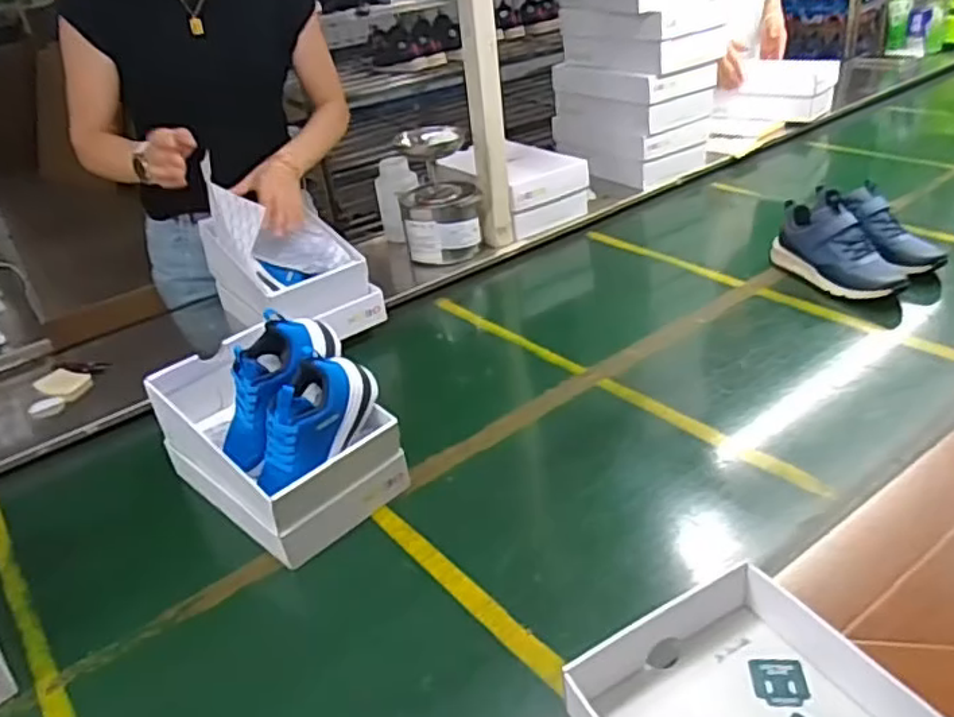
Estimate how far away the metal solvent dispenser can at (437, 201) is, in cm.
131.1
